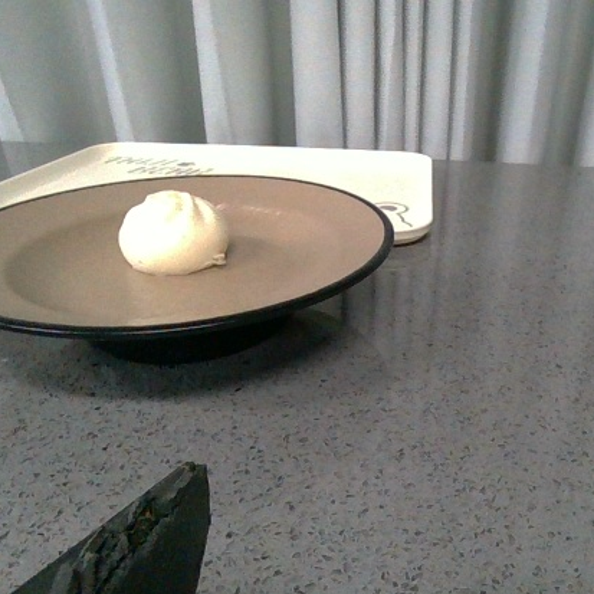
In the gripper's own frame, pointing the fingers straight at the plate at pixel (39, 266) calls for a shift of 183 mm to the left and 37 mm down.
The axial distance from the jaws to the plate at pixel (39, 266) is 195 mm.
